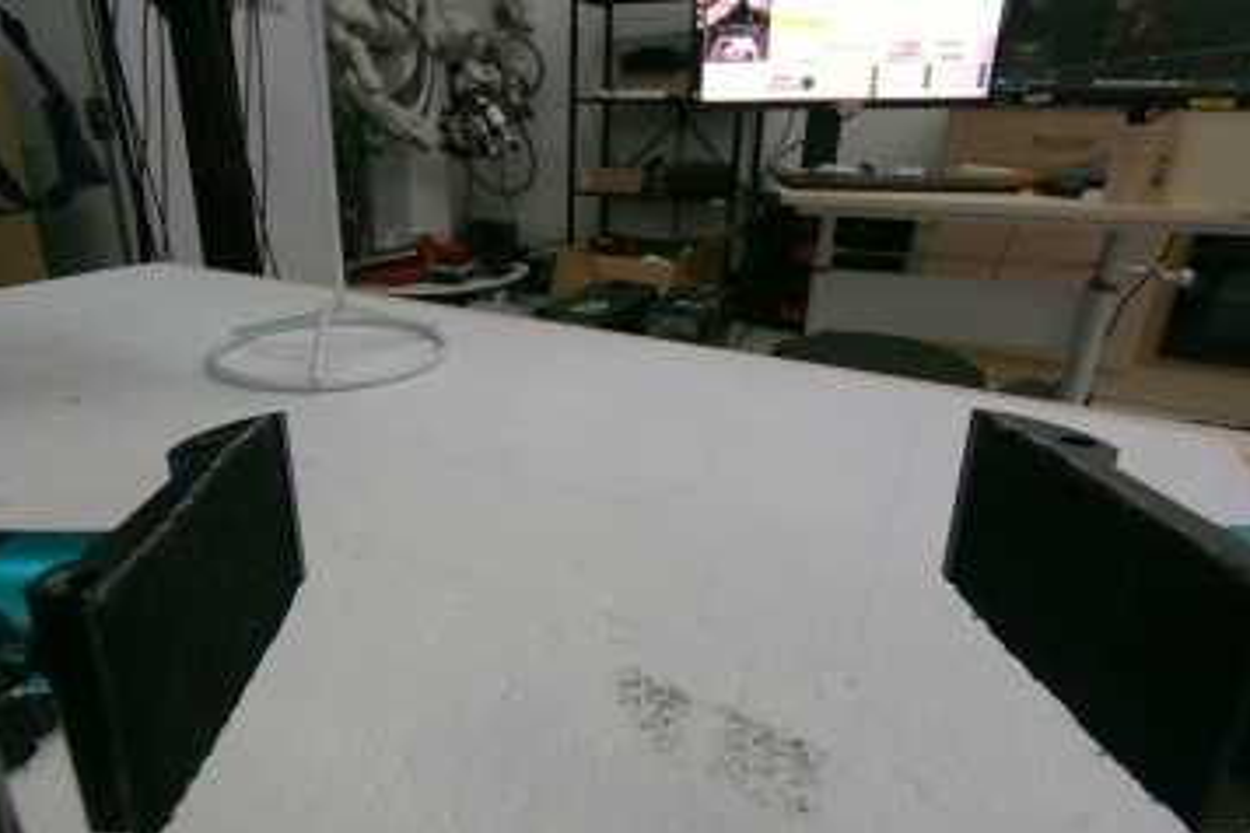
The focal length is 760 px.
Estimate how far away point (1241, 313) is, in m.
2.021
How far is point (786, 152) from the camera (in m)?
3.031
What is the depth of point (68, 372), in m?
0.420
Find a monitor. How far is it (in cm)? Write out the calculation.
Position in the image: (786, 50)
Endpoints: (698, 52), (992, 52)
Apparent size = 992 - 698 = 294 px
Real size: about 58.1 cm
Depth = focal length * real size / apparent size = 760 * 58.1 / 294 = 150.2 cm
